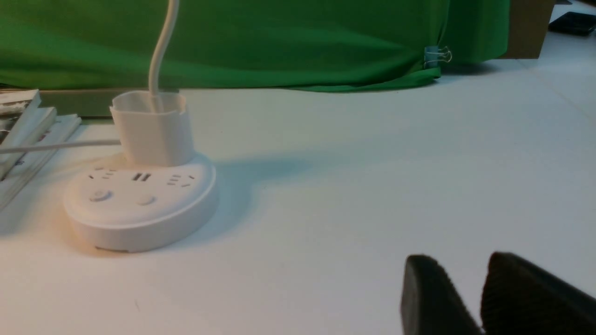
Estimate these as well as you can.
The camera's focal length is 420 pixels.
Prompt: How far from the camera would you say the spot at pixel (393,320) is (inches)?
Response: 10.9 in

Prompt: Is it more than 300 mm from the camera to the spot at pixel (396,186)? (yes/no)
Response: yes

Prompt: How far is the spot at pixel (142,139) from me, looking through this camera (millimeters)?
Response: 384 mm

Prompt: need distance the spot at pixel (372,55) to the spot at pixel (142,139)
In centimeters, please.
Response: 36.4 cm

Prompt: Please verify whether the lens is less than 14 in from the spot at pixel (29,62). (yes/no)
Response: no

